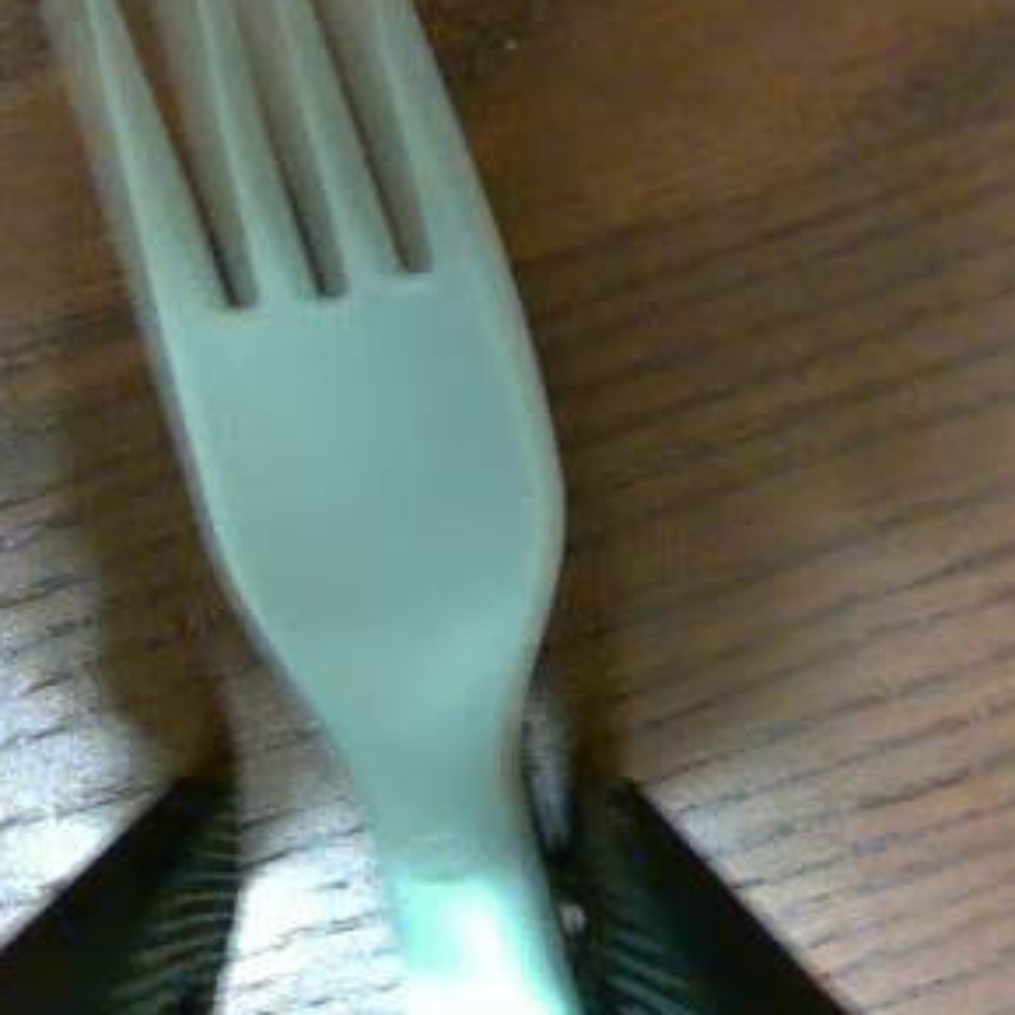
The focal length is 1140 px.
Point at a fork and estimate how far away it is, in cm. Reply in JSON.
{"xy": [327, 302], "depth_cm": 7.5}
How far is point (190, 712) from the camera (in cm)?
9.2
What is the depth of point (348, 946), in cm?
9.8
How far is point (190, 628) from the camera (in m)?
0.09
